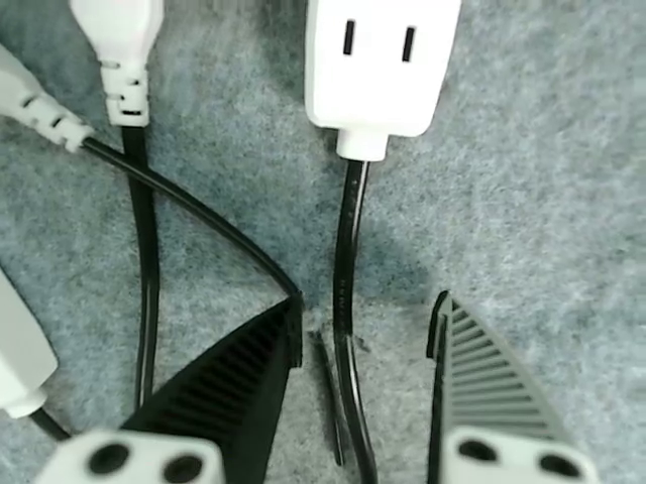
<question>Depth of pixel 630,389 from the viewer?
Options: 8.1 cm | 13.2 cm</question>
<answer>13.2 cm</answer>
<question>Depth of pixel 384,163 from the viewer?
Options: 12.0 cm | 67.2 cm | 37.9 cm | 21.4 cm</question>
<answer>12.0 cm</answer>
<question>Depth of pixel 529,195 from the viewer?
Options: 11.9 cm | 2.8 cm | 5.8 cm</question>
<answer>11.9 cm</answer>
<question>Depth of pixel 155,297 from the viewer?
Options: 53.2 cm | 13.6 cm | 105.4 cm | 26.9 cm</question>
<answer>13.6 cm</answer>
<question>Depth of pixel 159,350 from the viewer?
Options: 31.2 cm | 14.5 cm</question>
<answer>14.5 cm</answer>
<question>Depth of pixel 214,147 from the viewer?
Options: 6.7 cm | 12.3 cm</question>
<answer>12.3 cm</answer>
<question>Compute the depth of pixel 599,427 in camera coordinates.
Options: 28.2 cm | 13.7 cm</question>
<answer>13.7 cm</answer>
